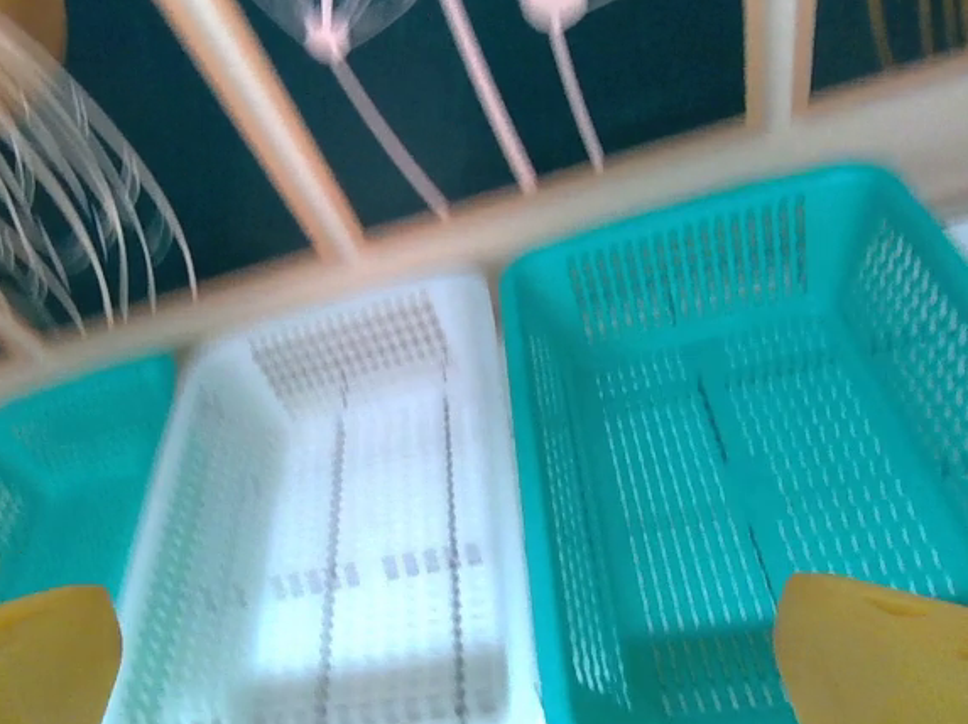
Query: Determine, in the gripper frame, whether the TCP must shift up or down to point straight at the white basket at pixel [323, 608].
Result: down
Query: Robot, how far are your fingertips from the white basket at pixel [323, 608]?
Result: about 432 millimeters
